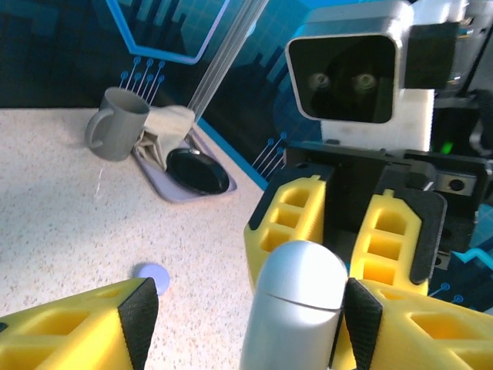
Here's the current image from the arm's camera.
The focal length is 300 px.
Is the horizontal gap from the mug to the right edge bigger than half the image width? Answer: yes
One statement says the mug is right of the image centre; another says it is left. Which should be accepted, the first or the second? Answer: the second
